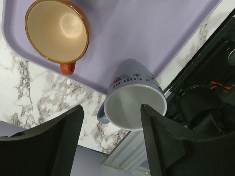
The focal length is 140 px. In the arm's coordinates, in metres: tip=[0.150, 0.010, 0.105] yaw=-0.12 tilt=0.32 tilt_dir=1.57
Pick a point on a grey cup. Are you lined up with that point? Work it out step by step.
Grey cup: at (134, 100)
Spot straight below the gripper: (112, 100)
Gap right in the picture ≈ 0.026 m
Gap up in the picture ≈ -0.016 m
Picture right, in the arm's axes = (cos(yaw), sin(yaw)) = (cos(-0.12), sin(-0.12)) = (0.993, -0.120)
Picture up, in the arm's axes = (-sin(yaw), cos(yaw)) = (0.120, 0.993)
Move = gap right × picture right + gap up × picture up = 0.026 × (0.993, -0.120) + (-0.016) × (0.120, 0.993) = (0.024, -0.019) m
New position = tip + move = (0.150, 0.010) + (0.024, -0.019) = (0.174, -0.009) m
Length of the move = √(0.024² + (-0.019)²) = 0.031 m
Lined up (within 0.02 m)? 0.031 ≥ 0.02, so no
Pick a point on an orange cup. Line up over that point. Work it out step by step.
Orange cup: at (57, 31)
Spot straight below the gripper: (112, 100)
Gap right in the picture ≈ -0.073 m
Gap up in the picture ≈ 0.063 m
Picture right, in the arm's axes = (cos(yaw), sin(yaw)) = (cos(-0.12), sin(-0.12)) = (0.993, -0.120)
Picture up, in the arm's axes = (-sin(yaw), cos(yaw)) = (0.120, 0.993)
Move = gap right × picture right + gap up × picture up = -0.073 × (0.993, -0.120) + 0.063 × (0.120, 0.993) = (-0.065, 0.071) m
New position = tip + move = (0.150, 0.010) + (-0.065, 0.071) = (0.085, 0.081) m
Length of the move = √((-0.065)² + 0.071²) = 0.096 m
Lined up before moving (within 0.02 m)? 0.096 ≥ 0.02, so no
